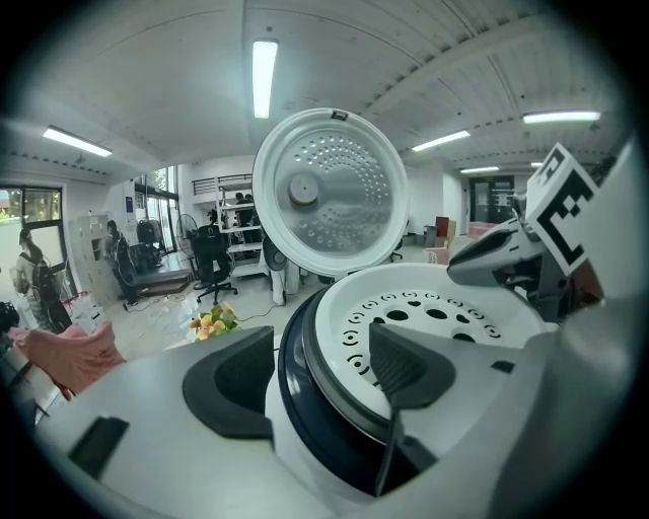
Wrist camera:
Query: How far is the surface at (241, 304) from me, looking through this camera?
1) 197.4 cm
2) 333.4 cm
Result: 1
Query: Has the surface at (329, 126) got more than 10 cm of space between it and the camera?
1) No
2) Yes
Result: 2
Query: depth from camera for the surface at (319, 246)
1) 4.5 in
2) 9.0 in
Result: 2
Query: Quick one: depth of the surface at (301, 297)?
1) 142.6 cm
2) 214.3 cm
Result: 2
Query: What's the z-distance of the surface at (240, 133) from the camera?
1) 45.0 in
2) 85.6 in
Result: 2
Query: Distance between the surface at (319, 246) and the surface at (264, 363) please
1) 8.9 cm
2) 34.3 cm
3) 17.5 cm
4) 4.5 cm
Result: 3
